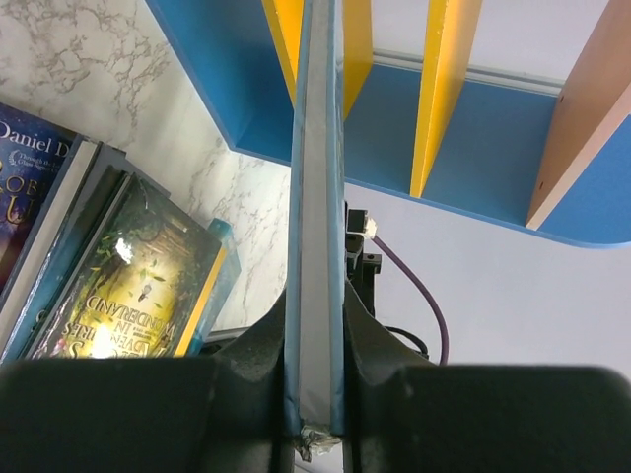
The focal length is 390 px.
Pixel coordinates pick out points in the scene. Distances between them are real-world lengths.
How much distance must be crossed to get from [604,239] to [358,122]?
320 mm

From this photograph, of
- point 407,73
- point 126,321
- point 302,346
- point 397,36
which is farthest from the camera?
point 397,36

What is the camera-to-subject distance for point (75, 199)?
0.948ft

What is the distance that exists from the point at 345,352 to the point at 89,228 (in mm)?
298

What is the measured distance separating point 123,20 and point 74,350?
287mm

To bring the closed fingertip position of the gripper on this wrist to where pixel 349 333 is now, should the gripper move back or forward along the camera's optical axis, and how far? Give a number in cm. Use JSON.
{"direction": "back", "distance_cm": 5.7}

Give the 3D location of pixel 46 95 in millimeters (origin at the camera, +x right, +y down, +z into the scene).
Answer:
(-216, -112, 300)

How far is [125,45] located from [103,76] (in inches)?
1.45

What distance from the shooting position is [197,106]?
462 millimetres

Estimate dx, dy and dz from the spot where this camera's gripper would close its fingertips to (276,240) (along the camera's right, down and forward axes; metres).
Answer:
(-0.092, -0.013, 0.654)

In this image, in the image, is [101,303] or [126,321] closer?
[101,303]

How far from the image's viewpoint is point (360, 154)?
50.2 centimetres

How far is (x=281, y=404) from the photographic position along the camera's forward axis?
0.241ft

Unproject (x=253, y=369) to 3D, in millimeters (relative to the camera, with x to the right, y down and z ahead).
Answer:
(-12, 23, 68)

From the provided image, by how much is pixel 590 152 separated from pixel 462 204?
0.527 ft

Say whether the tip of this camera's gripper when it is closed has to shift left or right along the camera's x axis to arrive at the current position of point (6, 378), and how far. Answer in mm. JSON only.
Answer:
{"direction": "left", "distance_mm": 26}

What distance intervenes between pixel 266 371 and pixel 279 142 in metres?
0.49

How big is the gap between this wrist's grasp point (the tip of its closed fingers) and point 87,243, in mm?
245

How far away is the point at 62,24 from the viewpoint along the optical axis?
0.29 metres

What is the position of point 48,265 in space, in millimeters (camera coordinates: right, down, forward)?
(-202, 20, 283)

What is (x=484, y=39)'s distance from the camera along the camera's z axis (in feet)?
2.63

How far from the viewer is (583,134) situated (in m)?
0.31

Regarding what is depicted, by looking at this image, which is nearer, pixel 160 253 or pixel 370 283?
pixel 370 283

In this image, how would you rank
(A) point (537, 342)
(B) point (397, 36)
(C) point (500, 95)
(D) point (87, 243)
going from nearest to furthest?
(D) point (87, 243) < (C) point (500, 95) < (A) point (537, 342) < (B) point (397, 36)

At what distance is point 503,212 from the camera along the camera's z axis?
0.44m

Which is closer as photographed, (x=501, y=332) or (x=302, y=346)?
(x=302, y=346)

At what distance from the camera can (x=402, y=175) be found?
0.48m
